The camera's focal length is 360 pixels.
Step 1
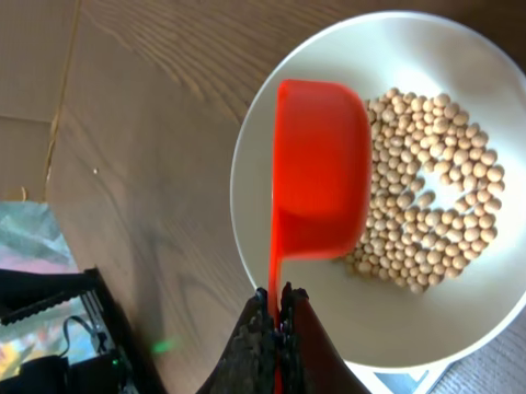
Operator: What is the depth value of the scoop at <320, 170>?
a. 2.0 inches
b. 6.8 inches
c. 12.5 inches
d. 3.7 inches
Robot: d
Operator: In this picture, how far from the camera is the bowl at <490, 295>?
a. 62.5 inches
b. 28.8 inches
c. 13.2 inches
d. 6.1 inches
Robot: d
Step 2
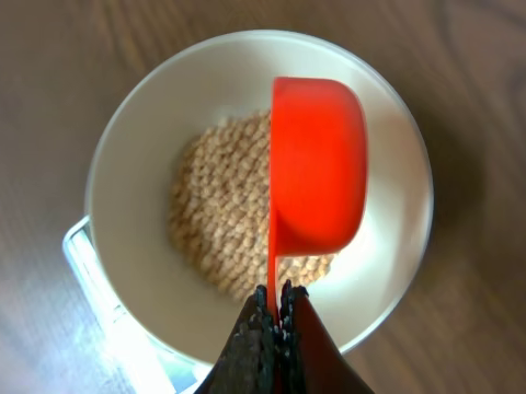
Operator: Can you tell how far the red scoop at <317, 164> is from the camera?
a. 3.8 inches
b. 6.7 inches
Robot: a
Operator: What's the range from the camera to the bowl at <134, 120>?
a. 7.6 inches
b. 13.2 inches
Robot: a
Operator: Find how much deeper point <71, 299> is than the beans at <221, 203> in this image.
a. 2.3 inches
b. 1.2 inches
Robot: a
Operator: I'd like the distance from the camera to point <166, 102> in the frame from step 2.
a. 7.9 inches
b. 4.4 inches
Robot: a
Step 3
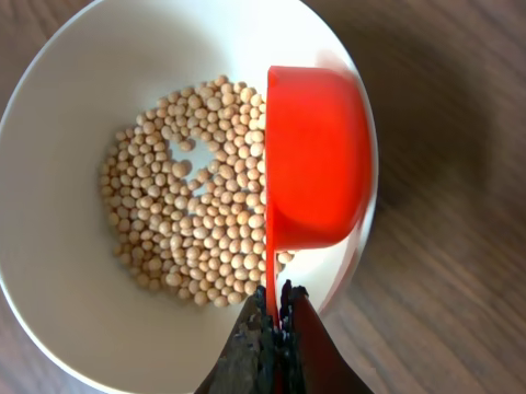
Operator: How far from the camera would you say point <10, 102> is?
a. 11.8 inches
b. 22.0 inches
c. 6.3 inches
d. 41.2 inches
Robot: c
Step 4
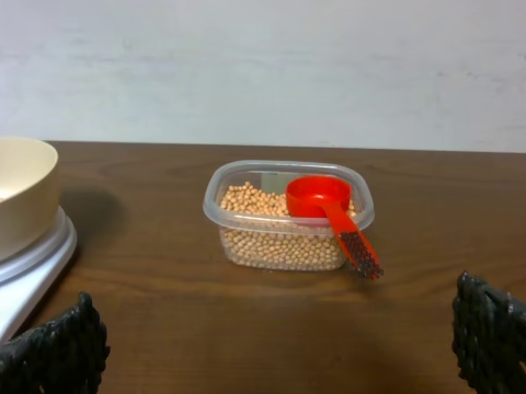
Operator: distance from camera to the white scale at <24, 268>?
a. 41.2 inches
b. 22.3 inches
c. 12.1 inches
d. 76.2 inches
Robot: c
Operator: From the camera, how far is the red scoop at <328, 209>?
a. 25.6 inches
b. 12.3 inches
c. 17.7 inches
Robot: b
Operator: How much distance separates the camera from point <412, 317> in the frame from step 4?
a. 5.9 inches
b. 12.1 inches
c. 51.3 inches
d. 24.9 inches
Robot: b
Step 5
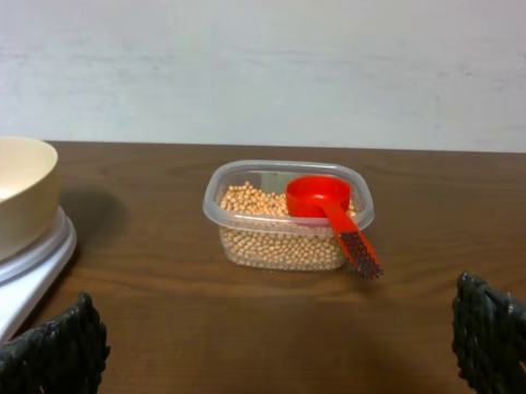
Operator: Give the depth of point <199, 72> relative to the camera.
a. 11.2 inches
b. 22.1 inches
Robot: b
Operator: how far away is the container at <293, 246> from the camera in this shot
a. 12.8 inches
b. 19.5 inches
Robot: a
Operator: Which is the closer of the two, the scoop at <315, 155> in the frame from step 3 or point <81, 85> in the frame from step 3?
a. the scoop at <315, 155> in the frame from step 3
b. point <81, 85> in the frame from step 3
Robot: a
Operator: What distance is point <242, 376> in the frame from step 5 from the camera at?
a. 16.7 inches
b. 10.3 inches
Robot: b
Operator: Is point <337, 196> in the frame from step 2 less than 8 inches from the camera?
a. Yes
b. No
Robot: a
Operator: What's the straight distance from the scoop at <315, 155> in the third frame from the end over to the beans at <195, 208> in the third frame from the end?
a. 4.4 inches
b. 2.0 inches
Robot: a
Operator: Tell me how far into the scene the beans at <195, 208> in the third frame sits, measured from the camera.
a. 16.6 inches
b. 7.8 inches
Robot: b
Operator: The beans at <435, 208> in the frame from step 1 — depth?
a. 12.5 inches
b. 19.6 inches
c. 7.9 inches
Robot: c
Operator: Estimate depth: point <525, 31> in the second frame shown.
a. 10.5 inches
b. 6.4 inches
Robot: a
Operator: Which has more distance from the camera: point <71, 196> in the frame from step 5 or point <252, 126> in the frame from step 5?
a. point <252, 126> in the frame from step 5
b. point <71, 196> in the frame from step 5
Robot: a
